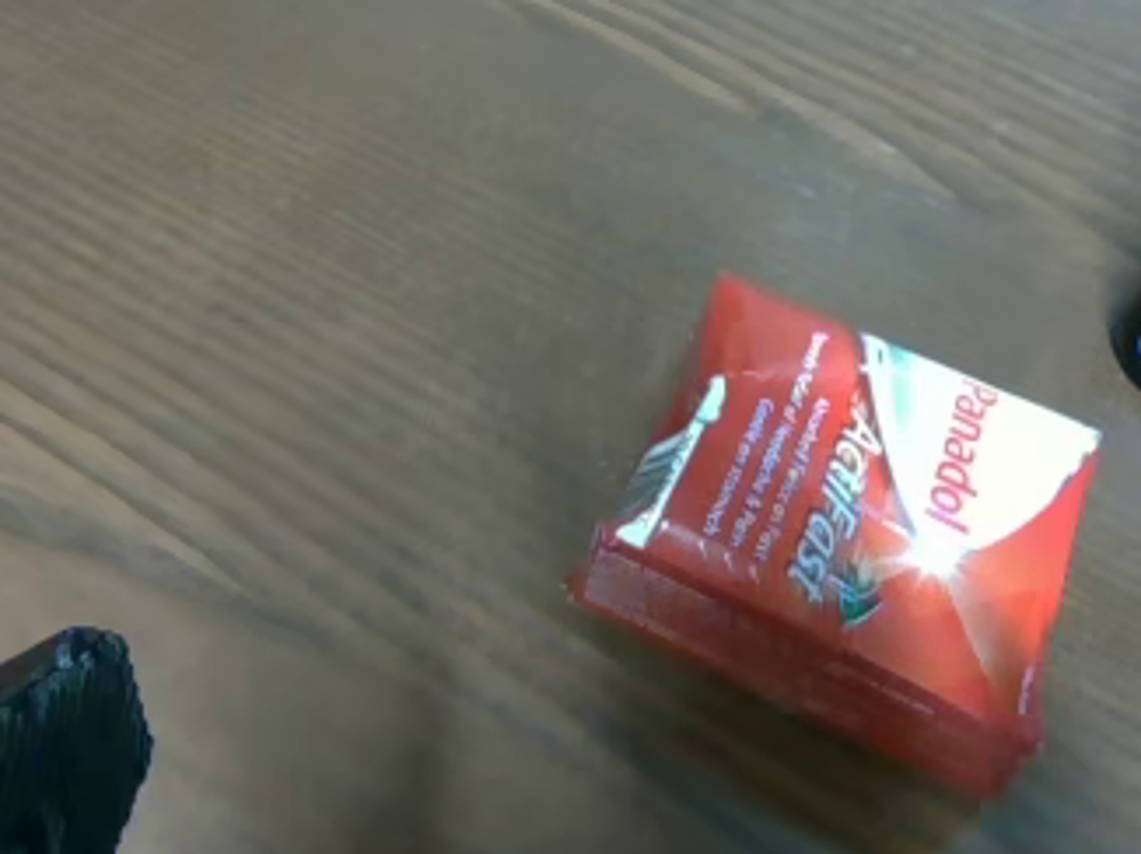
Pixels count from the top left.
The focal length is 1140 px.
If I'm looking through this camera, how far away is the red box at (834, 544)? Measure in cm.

I'd estimate 20.3cm.

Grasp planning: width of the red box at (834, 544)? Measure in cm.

Around 7.8cm across.

